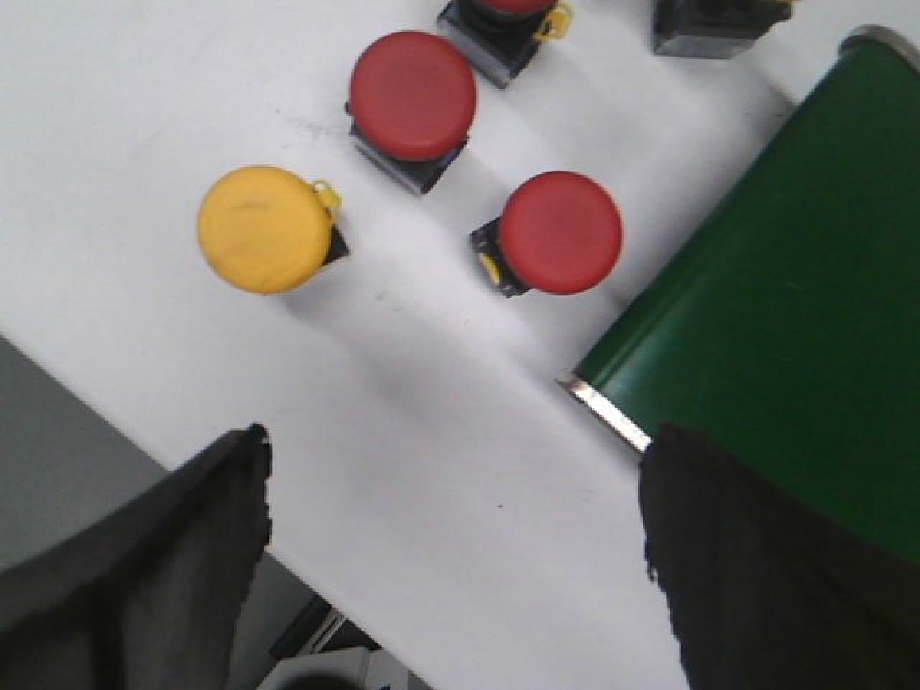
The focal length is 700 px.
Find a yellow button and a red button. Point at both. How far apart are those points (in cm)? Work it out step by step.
Yellow button: pixel (263, 219), depth ~ 20.7 cm
Red button: pixel (413, 86), depth ~ 21.1 cm
Offset across the image ~ 5.9 cm
Depth offset = 21.1 - 20.7 = 0.4 cm
Distance = sqrt(offset across the image**2 + depth offset**2) = sqrt(5.9**2 + 0.4**2) = 5.9 cm
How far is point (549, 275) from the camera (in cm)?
21.5
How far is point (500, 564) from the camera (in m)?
0.293
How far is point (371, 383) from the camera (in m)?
0.286
